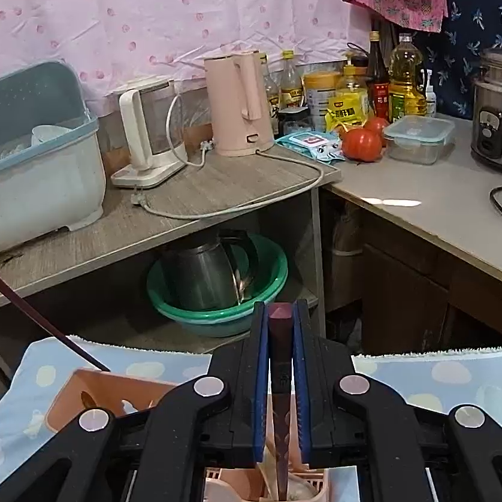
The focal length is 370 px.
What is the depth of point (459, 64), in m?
1.00
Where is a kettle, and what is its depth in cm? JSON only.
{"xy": [203, 278], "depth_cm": 81.5}
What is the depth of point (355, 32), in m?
1.05
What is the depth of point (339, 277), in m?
0.99
